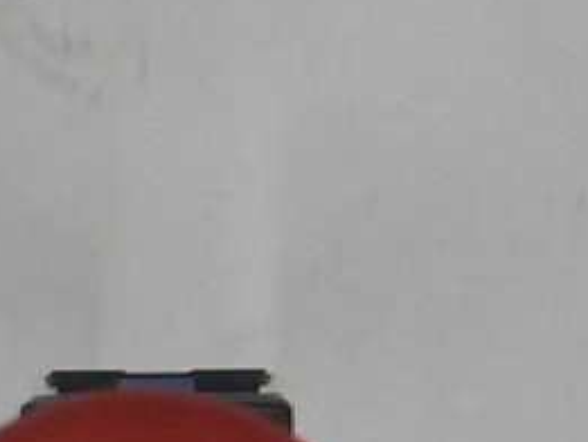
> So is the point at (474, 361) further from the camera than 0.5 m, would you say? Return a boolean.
false
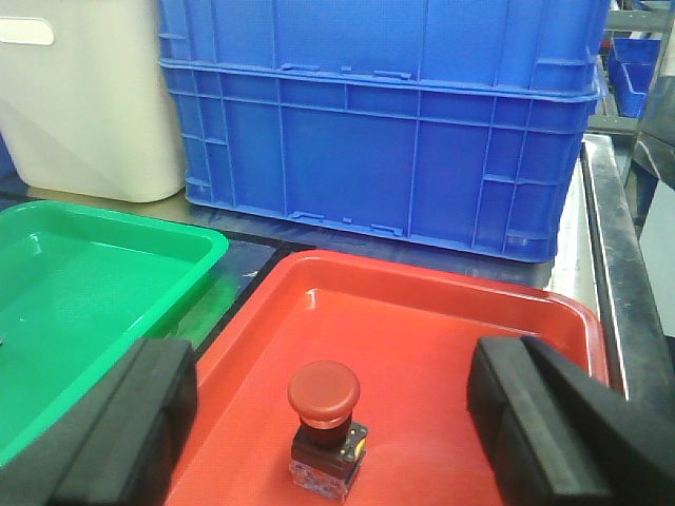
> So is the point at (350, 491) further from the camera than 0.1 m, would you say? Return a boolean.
true
